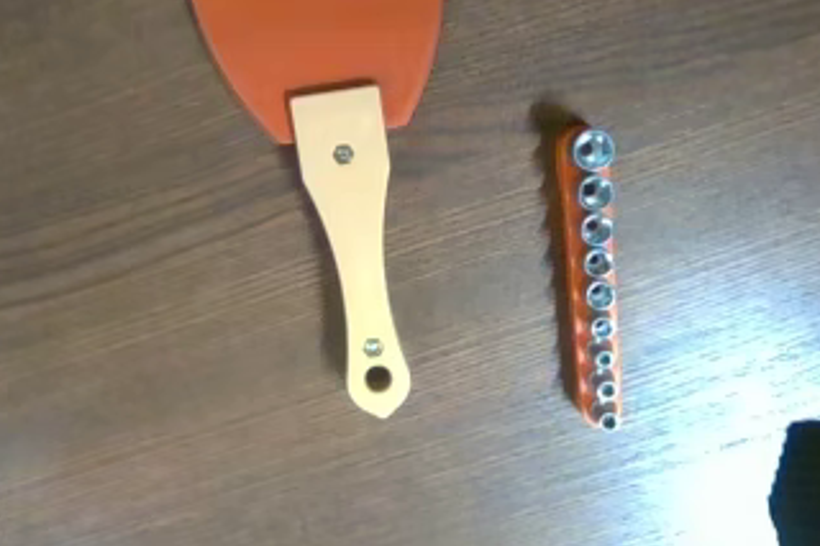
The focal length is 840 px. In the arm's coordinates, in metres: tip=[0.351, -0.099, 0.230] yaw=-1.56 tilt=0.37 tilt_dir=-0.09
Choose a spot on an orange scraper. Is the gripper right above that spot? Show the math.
Orange scraper: at (339, 132)
Spot straight below the gripper: (348, 207)
Gap right in the picture ≈ -0.004 m
Gap up in the picture ≈ 0.029 m
Picture right, in the arm's axes = (cos(yaw), sin(yaw)) = (cos(-1.56), sin(-1.56)) = (0.011, -1.000)
Picture up, in the arm's axes = (-sin(yaw), cos(yaw)) = (1.000, 0.011)
Move = gap right × picture right + gap up × picture up = -0.004 × (0.011, -1.000) + 0.029 × (1.000, 0.011) = (0.029, 0.004) m
Goal = tip + move = (0.351, -0.099) + (0.029, 0.004) = (0.380, -0.095) m
Length of the move = √(0.029² + 0.004²) = 0.029 m
Lined up (within 0.02 m)? 0.029 ≥ 0.02, so no
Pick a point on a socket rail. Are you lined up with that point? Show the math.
Socket rail: at (588, 273)
Spot straight below the gripper: (348, 207)
Gap right in the picture ≈ 0.094 m
Gap up in the picture ≈ -0.026 m
Picture right, in the arm's axes = (cos(yaw), sin(yaw)) = (cos(-1.56), sin(-1.56)) = (0.011, -1.000)
Picture up, in the arm's axes = (-sin(yaw), cos(yaw)) = (1.000, 0.011)
Move = gap right × picture right + gap up × picture up = 0.094 × (0.011, -1.000) + (-0.026) × (1.000, 0.011) = (-0.025, -0.094) m
Goal = tip + move = (0.351, -0.099) + (-0.025, -0.094) = (0.326, -0.193) m
Length of the move = √((-0.025)² + (-0.094)²) = 0.097 m
Lined up (within 0.02 m)? 0.097 ≥ 0.02, so no
